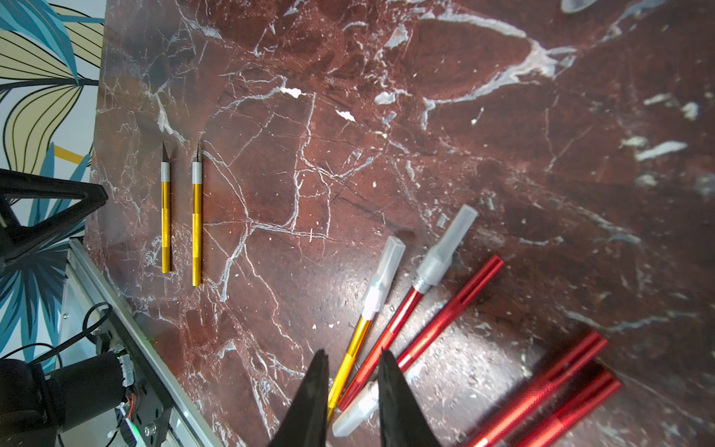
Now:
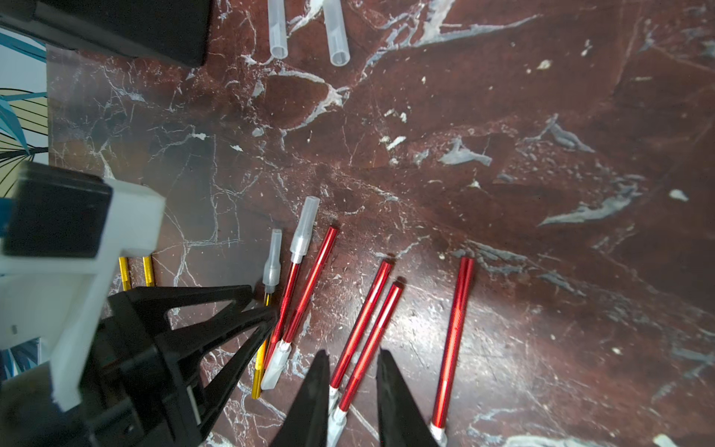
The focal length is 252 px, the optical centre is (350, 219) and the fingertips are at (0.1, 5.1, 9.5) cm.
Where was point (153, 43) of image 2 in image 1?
out of view
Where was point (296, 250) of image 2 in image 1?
[424, 273]
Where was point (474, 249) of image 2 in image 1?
out of view
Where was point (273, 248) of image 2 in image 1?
[387, 264]
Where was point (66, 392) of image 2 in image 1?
out of view
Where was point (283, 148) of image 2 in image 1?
[425, 127]
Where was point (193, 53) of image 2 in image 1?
out of view
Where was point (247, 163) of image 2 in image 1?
[359, 138]
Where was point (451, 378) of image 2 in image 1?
out of view
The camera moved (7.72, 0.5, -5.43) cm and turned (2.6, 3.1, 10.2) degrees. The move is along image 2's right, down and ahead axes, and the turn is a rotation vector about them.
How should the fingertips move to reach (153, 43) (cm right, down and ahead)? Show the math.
Match in image 1: out of view, so can't triangulate
Depth by eye: about 19.3 cm
Right of the camera: about -15.2 cm
Down from the camera: about -12.7 cm
From the fingertips = (right, down, depth) - fingertips = (-15.2, -12.7, 19.3) - (0.1, 5.1, 9.5) = (-15.3, -17.8, 9.8) cm
If I closed now, would that point be between the fingertips? no
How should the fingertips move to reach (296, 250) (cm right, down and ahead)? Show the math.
Match in image 1: (424, 273)
Lens distortion: small
Without the rotation = (424, 273) rotated by (-2.6, -3.1, -10.2) degrees = (419, 271)
Parallax in x = 419 - 296 = 123 px
Pixels from centre = 419 - 350 = 69 px
Depth = (focal length * move right - pixels from centre * move ahead) / parallax = (252 * 7.72 - 69 * (-5.43)) / 123 = (1945.44 - (-374.67)) / 123 = 2320.11 / 123 = 18.9 cm
Right of the camera: about -4.1 cm
Down from the camera: about 2.1 cm
From the fingertips = (right, down, depth) - fingertips = (-4.1, 2.1, 18.9) - (0.1, 5.1, 9.5) = (-4.2, -3.0, 9.4) cm
If I closed now, would that point be between the fingertips? no
